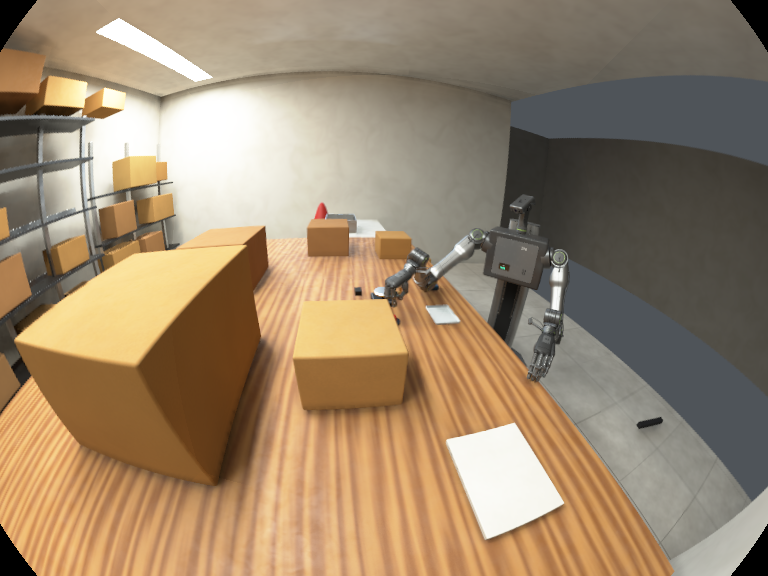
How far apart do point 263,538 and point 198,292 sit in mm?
605

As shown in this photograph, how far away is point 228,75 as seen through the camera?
8.828ft

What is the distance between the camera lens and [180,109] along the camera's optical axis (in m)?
2.851

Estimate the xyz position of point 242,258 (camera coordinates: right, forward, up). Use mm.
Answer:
(-511, 887, 107)

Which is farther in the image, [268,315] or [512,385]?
[268,315]

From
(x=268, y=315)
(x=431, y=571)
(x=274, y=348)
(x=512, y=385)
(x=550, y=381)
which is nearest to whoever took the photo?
(x=431, y=571)

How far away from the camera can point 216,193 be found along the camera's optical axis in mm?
3598

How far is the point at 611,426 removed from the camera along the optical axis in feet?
4.580

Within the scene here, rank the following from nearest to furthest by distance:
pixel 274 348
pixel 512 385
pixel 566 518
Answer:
pixel 566 518 → pixel 512 385 → pixel 274 348

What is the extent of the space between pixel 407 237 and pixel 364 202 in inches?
87.10

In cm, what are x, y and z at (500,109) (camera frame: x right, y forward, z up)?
(204.1, 374.0, 312.7)

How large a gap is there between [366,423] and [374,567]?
0.433m

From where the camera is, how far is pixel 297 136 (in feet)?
11.506

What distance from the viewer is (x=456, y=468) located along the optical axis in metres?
0.594

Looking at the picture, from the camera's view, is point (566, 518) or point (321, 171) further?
point (321, 171)

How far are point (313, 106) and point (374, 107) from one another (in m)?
0.926

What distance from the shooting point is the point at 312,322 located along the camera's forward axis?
0.847m

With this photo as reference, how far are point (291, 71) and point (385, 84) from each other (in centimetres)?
146.3

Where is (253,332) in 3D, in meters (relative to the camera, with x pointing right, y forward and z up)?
(-0.524, 0.995, -0.179)

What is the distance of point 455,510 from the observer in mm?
483

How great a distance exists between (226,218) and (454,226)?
151.37 inches

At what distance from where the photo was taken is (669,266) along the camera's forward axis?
9.952 ft
